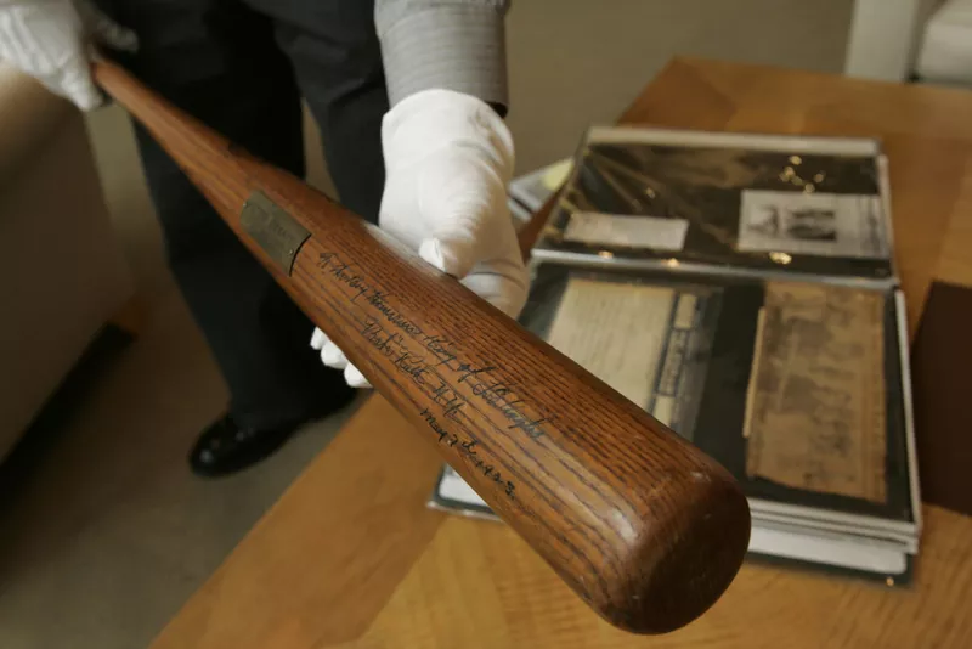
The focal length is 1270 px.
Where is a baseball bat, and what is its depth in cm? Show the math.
Position in the image: (482, 393)
Endpoints: (99, 62), (721, 592)
Size in the image = √((721 − 99)² + (592 − 62)²) = 817 px
Actual size ≈ 43.8 cm
Distance from the camera = focal length × actual size / size in the image = 1270 × 43.8 / 817 = 68.1 cm
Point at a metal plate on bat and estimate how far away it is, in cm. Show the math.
Position in the image: (272, 230)
Endpoints: (248, 198), (295, 257)
Size in the image = √((295 − 248)² + (257 − 198)²) = 75 px
Actual size ≈ 5.0 cm
Distance from the camera = focal length × actual size / size in the image = 1270 × 5.0 / 75 = 84.7 cm
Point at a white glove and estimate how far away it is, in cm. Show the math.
Position in the image: (447, 199)
Endpoints: (367, 384), (457, 92)
Size in the image = √((457 − 367)² + (384 − 92)²) = 306 px
Actual size ≈ 23.0 cm
Distance from the camera = focal length × actual size / size in the image = 1270 × 23.0 / 306 = 95.5 cm
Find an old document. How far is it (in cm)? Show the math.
Position in the image: (818, 391)
Endpoints: (815, 285), (823, 491)
Size in the image = √((823 − 815)² + (491 − 285)²) = 206 px
Actual size ≈ 17.2 cm
Distance from the camera = focal length × actual size / size in the image = 1270 × 17.2 / 206 = 106.0 cm
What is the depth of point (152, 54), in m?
1.307
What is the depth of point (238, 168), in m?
0.921
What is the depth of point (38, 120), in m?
1.579
